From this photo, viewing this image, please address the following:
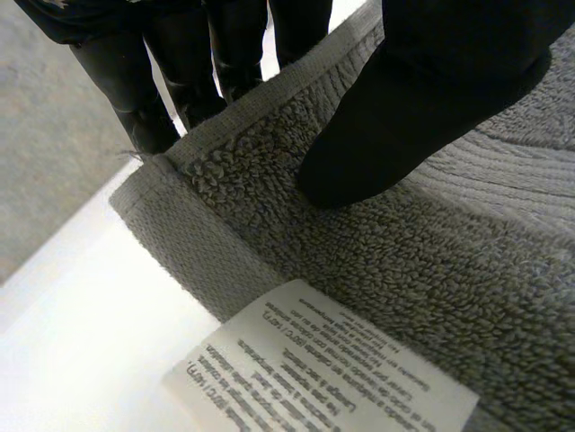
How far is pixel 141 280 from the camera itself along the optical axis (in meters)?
0.327

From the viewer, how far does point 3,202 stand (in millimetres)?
460

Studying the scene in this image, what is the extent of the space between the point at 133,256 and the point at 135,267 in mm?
19

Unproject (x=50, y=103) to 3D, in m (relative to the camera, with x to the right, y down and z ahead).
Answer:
(-0.311, -0.151, 0.458)

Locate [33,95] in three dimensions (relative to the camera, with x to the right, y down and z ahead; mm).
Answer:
(-325, -157, 446)

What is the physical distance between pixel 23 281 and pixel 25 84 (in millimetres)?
250

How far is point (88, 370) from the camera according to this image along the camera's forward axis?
0.923 feet

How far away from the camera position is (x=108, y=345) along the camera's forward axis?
29.0 centimetres

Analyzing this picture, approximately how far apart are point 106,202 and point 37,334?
18.9 cm

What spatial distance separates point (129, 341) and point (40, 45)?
0.394 meters

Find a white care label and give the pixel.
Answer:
[323,369]

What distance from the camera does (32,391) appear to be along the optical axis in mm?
295

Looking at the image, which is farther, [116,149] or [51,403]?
[116,149]

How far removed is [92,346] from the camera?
0.298 meters

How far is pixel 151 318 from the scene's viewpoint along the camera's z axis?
0.289 meters

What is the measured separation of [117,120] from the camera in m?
0.506

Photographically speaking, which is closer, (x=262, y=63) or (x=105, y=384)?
(x=105, y=384)
